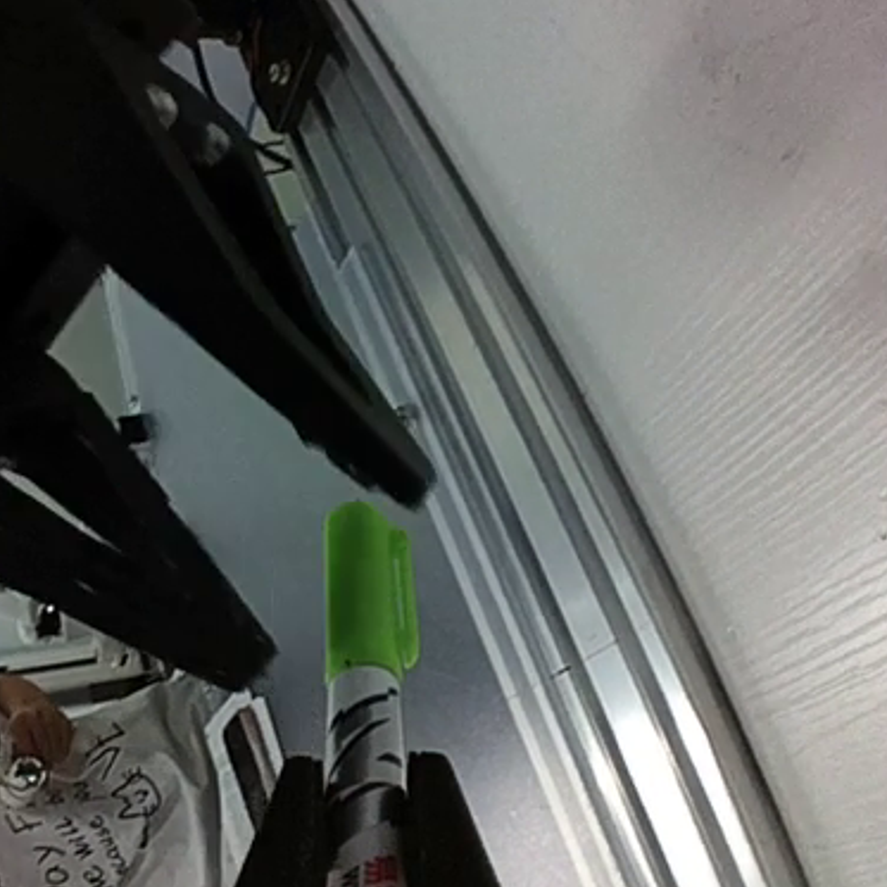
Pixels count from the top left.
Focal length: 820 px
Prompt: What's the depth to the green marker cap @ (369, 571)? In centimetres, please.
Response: 12.8 cm, roughly.

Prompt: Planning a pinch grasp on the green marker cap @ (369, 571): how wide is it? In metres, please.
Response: About 0.014 m across.

